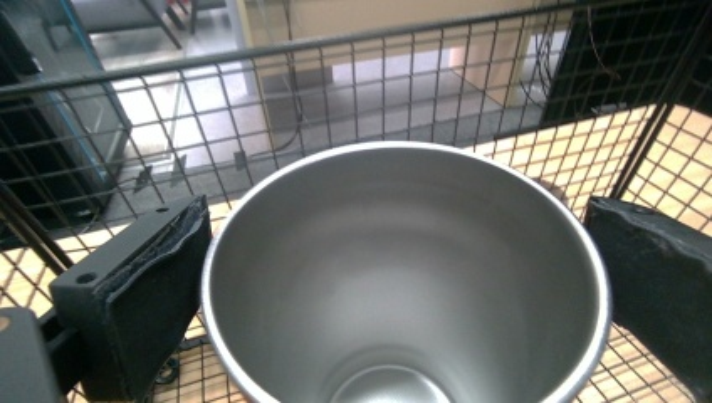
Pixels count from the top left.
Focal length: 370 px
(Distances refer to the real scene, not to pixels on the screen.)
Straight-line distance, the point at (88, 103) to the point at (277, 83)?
0.68 m.
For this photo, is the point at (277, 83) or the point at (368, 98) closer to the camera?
The point at (277, 83).
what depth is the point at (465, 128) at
1.61 m.
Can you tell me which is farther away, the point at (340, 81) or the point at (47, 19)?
The point at (340, 81).
